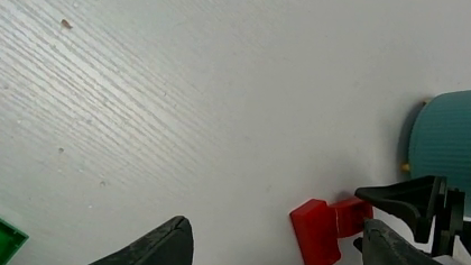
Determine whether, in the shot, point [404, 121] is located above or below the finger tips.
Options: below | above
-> above
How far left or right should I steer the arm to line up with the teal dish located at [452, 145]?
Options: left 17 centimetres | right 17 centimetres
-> right 17 centimetres
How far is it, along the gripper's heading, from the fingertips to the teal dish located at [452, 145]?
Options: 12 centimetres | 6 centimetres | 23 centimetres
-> 23 centimetres
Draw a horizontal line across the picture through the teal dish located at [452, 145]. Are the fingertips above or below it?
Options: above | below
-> below
